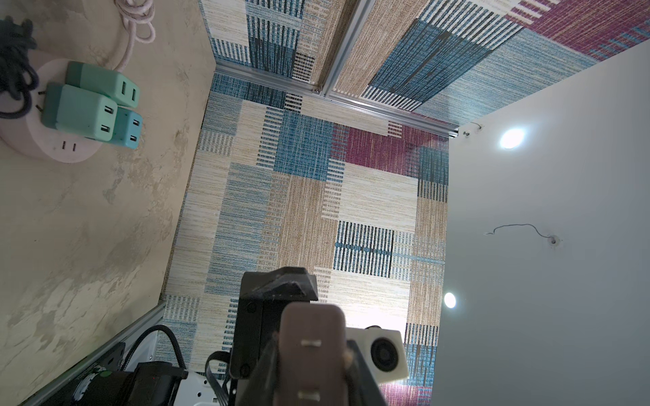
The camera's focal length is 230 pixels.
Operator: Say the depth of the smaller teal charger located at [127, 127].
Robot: 26.5cm
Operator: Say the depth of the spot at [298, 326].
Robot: 8.8cm
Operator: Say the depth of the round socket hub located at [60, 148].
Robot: 23.5cm
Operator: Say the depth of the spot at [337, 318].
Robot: 8.9cm
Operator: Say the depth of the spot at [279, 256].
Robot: 75.6cm
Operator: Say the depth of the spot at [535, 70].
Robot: 58.8cm
